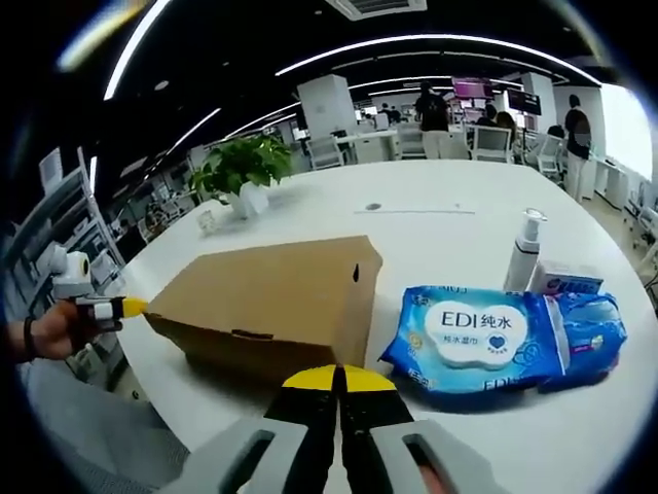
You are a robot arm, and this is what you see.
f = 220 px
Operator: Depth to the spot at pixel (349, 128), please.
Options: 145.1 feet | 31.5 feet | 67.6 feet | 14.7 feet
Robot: 14.7 feet
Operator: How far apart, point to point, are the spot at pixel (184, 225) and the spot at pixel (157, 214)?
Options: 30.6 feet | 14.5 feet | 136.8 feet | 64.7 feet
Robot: 14.5 feet
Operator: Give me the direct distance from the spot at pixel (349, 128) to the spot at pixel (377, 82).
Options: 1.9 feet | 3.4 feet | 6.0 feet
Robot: 6.0 feet
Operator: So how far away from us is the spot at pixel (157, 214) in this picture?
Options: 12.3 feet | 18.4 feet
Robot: 12.3 feet
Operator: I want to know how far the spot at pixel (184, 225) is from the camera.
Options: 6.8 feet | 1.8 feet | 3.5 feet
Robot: 3.5 feet
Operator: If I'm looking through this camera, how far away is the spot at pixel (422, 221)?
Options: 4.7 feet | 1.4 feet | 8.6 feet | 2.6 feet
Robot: 1.4 feet
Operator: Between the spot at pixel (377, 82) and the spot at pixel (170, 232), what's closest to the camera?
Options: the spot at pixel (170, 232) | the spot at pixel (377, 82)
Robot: the spot at pixel (170, 232)
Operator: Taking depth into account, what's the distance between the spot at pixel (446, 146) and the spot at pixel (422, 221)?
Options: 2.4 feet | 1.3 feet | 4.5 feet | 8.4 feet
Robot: 8.4 feet
